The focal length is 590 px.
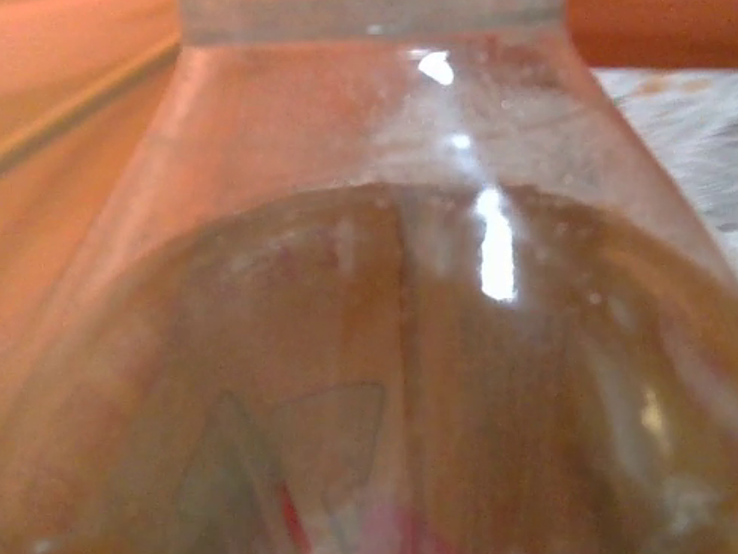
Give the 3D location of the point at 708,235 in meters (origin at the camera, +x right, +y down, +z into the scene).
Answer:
(0.241, -0.029, 0.396)

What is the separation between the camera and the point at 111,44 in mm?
513

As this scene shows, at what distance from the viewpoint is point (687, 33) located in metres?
0.57

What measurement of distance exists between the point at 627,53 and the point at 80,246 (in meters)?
0.60

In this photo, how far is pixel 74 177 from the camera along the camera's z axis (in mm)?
518

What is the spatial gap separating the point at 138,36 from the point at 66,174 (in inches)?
5.42

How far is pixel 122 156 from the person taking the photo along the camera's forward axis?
21.38 inches

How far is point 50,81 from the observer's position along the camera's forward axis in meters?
0.49

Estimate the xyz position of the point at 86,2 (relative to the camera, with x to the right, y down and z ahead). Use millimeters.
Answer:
(-234, -228, 491)

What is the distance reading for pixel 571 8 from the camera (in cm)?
64.0

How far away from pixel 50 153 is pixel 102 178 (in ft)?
0.15

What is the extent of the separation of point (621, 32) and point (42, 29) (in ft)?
1.84

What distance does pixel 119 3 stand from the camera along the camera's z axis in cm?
50.8

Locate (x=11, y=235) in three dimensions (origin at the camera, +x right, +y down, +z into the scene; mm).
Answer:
(-292, -34, 495)

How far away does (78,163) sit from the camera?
1.701ft

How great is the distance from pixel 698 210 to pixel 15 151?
0.53 m

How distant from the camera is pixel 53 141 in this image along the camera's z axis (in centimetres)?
50.0

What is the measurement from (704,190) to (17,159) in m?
0.54
